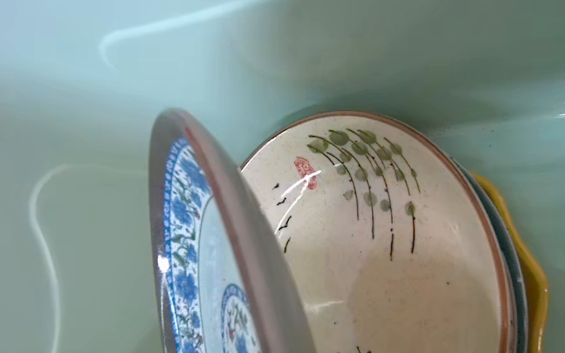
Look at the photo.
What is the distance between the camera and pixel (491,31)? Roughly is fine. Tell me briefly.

The depth of pixel (491,31) is 16 centimeters.

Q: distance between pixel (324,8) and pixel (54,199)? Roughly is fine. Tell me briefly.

Taking depth into account, pixel (324,8) and pixel (54,199) are 16 centimeters apart.

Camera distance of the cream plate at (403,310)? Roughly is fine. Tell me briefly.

The camera is separated from the cream plate at (403,310) by 20 centimeters.

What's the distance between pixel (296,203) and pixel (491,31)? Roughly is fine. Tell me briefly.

As the crow flies, pixel (296,203) to pixel (491,31) is 13 centimeters.

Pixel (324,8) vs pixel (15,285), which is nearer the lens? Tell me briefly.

Out of pixel (324,8) and pixel (15,285), closest to the camera is pixel (324,8).

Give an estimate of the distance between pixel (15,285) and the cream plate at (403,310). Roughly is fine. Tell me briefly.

Pixel (15,285) and the cream plate at (403,310) are 19 centimeters apart.

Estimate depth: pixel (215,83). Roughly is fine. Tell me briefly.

Seen from the camera, pixel (215,83) lies at a depth of 22 centimeters.

